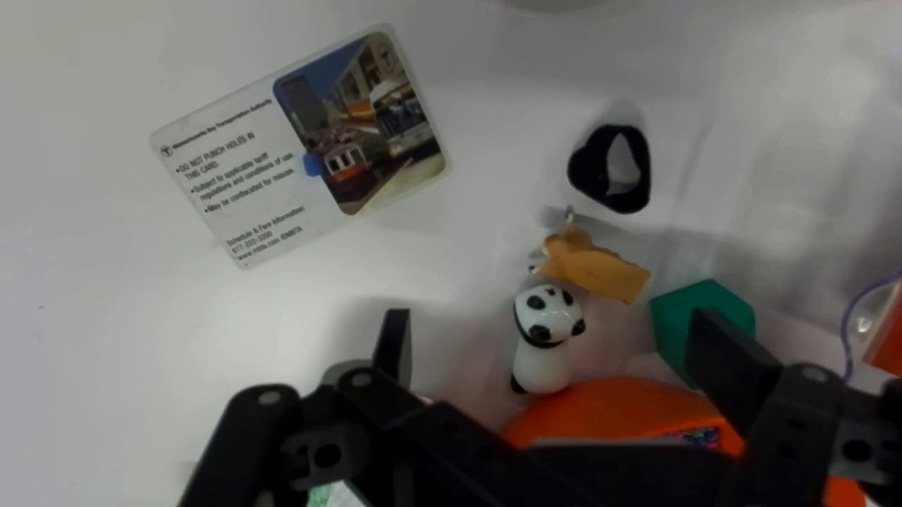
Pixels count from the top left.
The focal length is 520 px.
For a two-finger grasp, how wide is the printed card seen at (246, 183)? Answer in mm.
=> 54
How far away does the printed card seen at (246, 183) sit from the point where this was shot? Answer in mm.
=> 176
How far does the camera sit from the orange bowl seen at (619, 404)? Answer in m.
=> 0.204
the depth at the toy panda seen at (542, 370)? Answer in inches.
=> 8.3
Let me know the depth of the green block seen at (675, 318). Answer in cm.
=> 20.6
